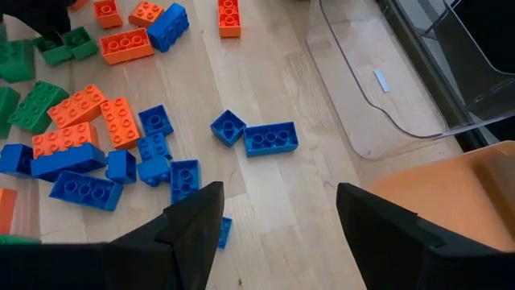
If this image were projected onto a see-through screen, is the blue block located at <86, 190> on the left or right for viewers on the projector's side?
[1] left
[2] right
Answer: 1
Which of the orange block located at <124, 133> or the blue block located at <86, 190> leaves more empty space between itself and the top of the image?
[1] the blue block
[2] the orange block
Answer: 1
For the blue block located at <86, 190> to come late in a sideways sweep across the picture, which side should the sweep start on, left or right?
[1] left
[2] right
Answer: 2
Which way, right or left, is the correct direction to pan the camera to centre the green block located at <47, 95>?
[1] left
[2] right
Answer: 1
